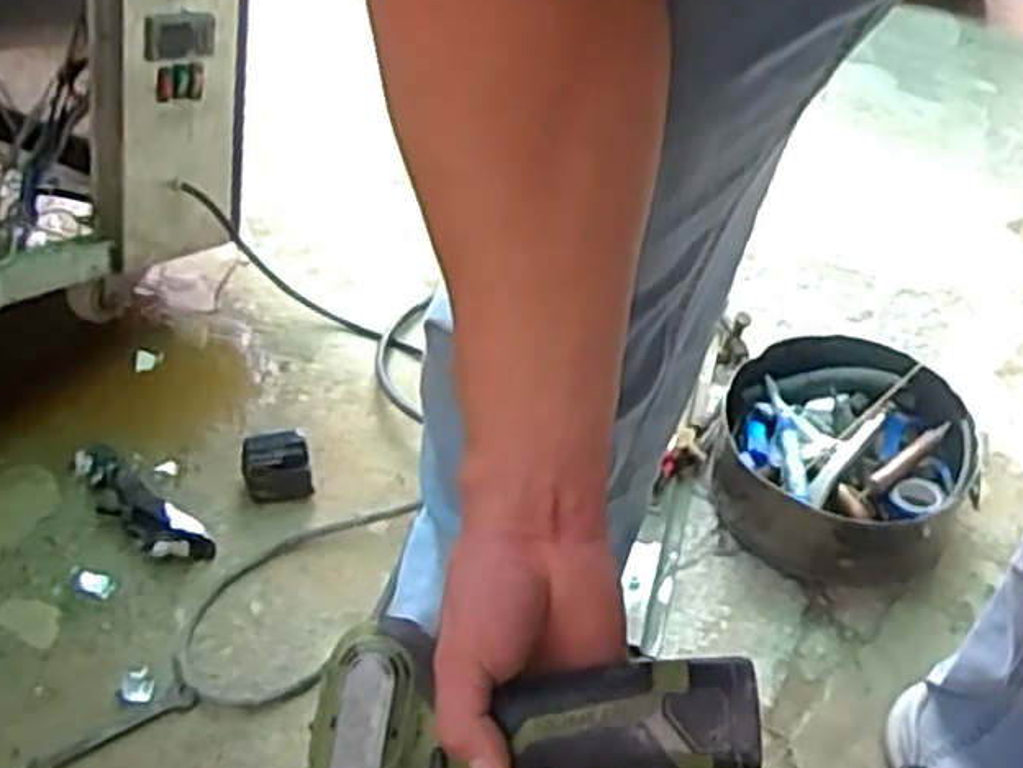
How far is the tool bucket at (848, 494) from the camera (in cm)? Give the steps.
Endpoints: (711, 459), (982, 459)
Physical size ≈ 25.3 cm
Size in pixels = 982 - 711 = 271 px
Focal length ≈ 1020 px
Distance from the camera = focal length × physical size / size in pixels = 1020 × 25.3 / 271 = 95.2 cm
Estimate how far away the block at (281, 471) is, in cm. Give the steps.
Endpoints: (277, 430), (277, 503)
Physical size ≈ 6.8 cm
Size in pixels = 503 - 430 = 73 px
Distance from the camera = focal length × physical size / size in pixels = 1020 × 6.8 / 73 = 95.0 cm
